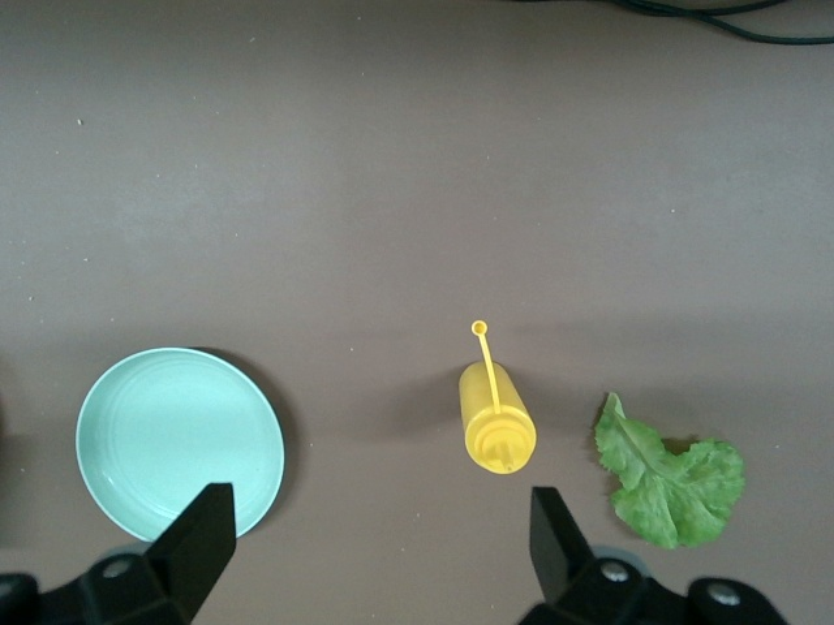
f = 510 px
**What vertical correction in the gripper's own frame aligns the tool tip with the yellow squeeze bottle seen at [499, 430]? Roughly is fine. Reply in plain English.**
The up/down move of the end effector in its own frame that lines it up with the yellow squeeze bottle seen at [499, 430] is 3 cm down.

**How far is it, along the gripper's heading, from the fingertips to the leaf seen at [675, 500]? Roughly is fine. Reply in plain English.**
To be level with the leaf seen at [675, 500], the gripper must still advance 29 cm.

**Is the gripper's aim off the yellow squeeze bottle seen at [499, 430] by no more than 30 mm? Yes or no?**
no

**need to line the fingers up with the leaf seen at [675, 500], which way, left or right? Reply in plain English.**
Measured against the claw, the leaf seen at [675, 500] lies right.

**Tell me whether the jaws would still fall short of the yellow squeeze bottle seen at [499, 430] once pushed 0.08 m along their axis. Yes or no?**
yes

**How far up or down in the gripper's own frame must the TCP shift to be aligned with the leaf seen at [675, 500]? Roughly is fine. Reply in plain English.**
The up/down offset of the leaf seen at [675, 500] from the tool axis, in the end effector's frame, is 15 cm down.

